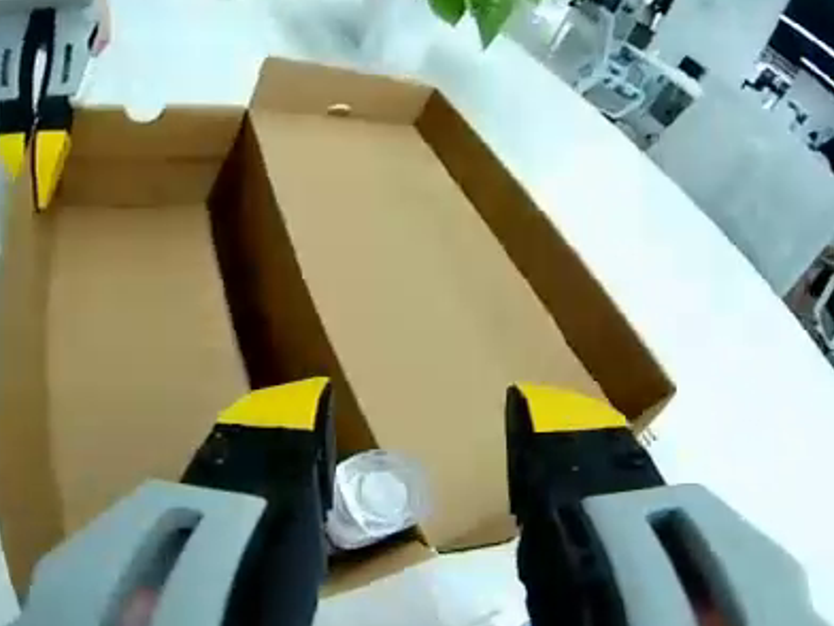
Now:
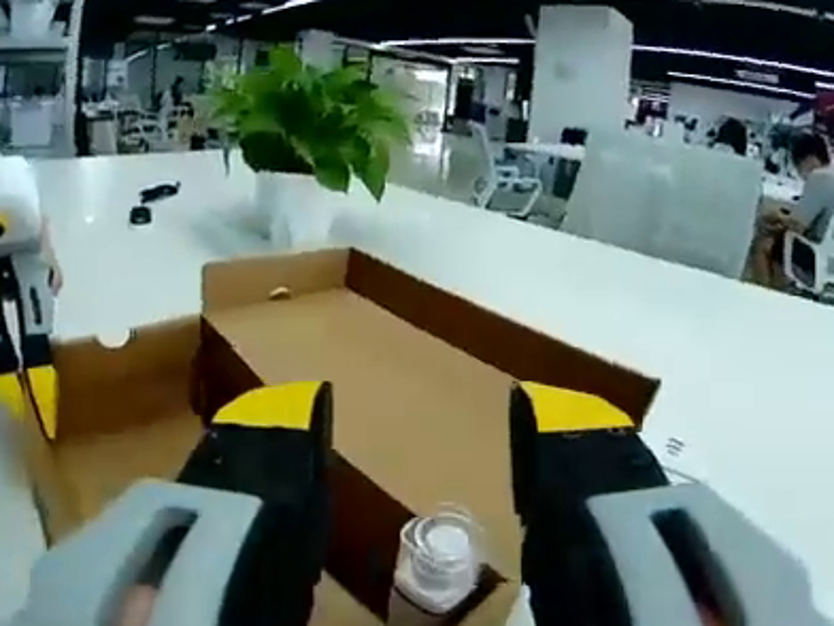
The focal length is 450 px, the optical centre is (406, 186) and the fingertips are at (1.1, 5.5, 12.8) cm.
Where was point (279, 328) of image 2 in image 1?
[325, 149]
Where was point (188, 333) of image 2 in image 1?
[226, 125]
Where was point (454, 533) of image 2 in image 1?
[393, 486]
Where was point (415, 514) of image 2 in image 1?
[373, 441]
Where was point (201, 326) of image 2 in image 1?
[242, 122]
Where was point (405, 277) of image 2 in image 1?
[476, 141]
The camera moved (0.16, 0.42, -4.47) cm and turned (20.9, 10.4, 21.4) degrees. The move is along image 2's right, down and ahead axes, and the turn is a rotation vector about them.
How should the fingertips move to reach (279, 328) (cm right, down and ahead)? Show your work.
Same point in image 1: (325, 149)
Lens distortion: too large to triangulate
Depth by eye ≈ 32.0 cm
Right of the camera ≈ -9.6 cm
Down from the camera ≈ 10.8 cm
From the fingertips = (right, down, depth) − fingertips = (-9.6, 10.8, 32.0) − (1.1, 5.5, 12.8) = (-10.7, 5.3, 19.2) cm
Between the fingers? no
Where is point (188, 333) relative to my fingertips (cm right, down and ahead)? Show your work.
Same point in image 1: (226, 125)
Lens distortion: too large to triangulate
Depth by eye ≈ 30.9 cm
Right of the camera ≈ -17.1 cm
Down from the camera ≈ 11.5 cm
From the fingertips = (right, down, depth) − fingertips = (-17.1, 11.5, 30.9) − (1.1, 5.5, 12.8) = (-18.2, 6.0, 18.1) cm
Between the fingers? no
